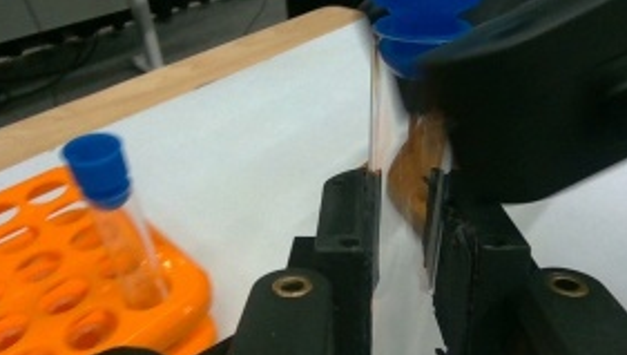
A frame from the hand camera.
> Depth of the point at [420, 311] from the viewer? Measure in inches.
Roughly 3.5 inches
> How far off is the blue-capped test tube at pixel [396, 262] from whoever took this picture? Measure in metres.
Roughly 0.082 metres
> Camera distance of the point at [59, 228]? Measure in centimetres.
Roughly 22.1 centimetres
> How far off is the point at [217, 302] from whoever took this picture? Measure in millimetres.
Roughly 244 millimetres
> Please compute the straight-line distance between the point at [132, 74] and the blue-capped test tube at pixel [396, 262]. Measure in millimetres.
Roughly 1956 millimetres
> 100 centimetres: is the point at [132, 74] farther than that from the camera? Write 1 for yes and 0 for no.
1
